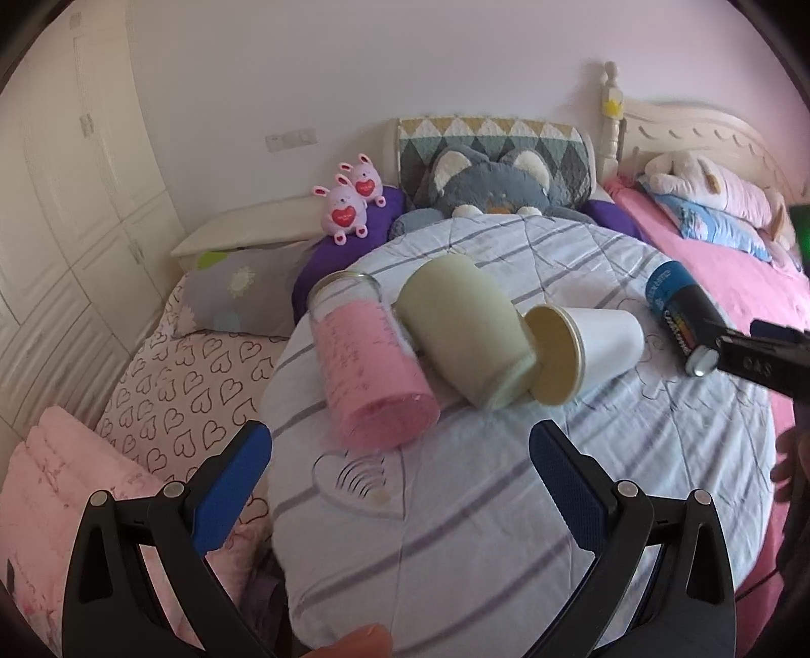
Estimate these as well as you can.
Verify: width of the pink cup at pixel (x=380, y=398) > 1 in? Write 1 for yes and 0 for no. 1
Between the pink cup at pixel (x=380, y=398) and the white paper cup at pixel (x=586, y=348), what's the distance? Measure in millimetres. 131 mm
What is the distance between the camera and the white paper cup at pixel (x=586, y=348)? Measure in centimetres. 17.2 cm
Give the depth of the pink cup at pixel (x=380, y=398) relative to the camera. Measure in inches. 6.5 in
